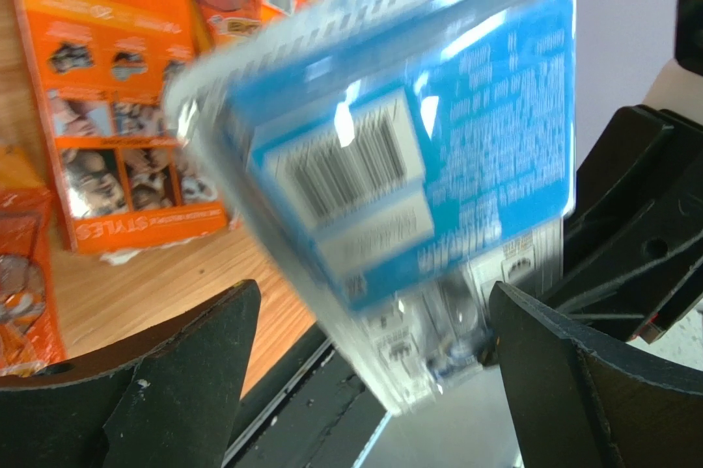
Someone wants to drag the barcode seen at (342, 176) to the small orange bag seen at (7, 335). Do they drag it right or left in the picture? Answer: left
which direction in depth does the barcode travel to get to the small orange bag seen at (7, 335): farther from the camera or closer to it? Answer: farther
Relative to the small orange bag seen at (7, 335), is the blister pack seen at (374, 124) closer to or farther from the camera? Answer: closer
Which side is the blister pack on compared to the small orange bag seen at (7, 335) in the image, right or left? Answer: right
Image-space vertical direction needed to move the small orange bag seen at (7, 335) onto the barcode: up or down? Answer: up
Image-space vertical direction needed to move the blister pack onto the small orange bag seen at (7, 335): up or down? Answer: down
